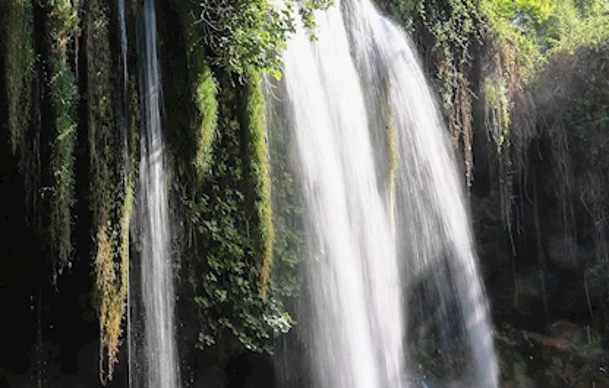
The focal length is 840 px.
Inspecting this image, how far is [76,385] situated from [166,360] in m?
1.55

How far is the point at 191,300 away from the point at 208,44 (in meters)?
3.45

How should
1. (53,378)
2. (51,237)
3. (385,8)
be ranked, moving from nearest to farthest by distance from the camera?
(51,237), (53,378), (385,8)

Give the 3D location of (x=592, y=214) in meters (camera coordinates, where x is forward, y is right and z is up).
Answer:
(15.51, 5.27, -0.37)

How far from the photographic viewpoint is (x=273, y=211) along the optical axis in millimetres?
12287

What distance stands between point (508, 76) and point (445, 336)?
16.7ft

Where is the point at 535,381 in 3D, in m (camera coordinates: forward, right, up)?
(13.94, 3.79, -3.08)

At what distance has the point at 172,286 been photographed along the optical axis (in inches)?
419

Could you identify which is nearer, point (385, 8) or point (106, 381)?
point (106, 381)

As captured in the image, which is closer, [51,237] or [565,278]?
[51,237]

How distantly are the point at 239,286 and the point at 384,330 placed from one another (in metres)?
2.40

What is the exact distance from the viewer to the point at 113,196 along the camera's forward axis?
9606 mm

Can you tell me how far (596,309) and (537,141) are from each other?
10.9 feet

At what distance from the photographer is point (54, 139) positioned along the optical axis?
930 centimetres

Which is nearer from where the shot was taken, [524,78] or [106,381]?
[106,381]

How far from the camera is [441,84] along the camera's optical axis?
1460 centimetres

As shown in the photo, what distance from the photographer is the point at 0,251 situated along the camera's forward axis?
10.5 m

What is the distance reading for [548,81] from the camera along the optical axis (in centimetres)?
1637

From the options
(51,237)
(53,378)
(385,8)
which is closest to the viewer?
(51,237)

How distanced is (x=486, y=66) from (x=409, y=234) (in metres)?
3.66

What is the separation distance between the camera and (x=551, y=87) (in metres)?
16.3

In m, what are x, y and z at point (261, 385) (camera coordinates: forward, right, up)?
(12.30, -0.64, -2.81)

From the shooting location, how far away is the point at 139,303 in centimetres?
1026
